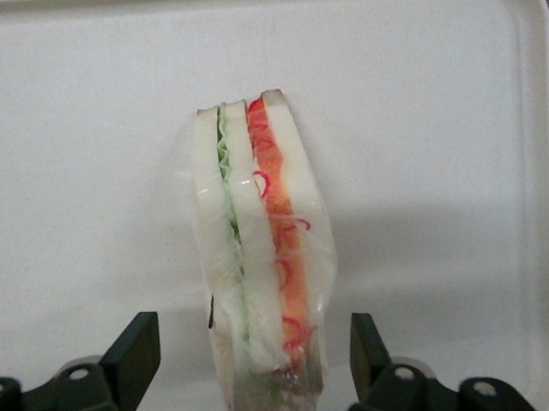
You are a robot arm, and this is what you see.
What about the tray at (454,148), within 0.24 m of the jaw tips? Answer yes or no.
Yes.

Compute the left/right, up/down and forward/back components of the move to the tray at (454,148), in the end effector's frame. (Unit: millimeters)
Right: 106 mm, up: 67 mm and forward: 75 mm.

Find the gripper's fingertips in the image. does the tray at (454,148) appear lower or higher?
Higher.

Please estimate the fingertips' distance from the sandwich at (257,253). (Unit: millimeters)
32 mm.

